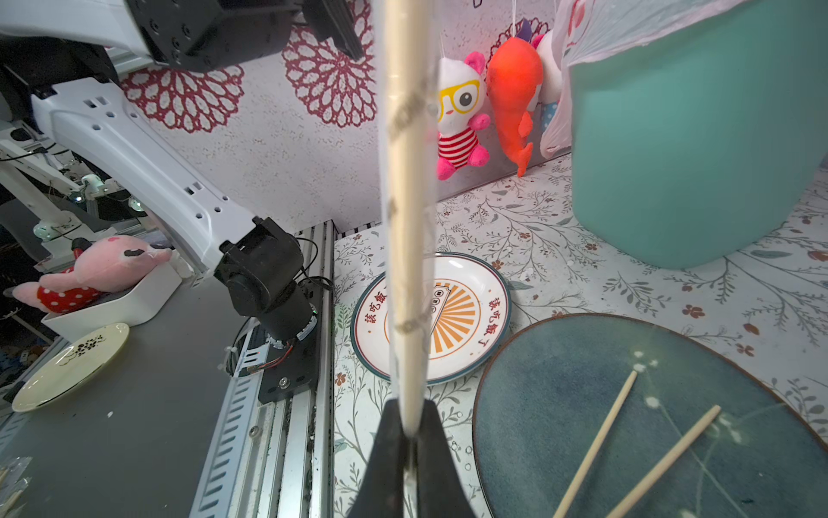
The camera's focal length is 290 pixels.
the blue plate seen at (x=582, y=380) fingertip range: 0.23 metres
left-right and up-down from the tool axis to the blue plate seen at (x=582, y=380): 0.15 metres to the right; 0.12 metres down
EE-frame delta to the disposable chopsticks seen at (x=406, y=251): 0.00 metres to the left; 0.06 metres up; 0.01 metres back
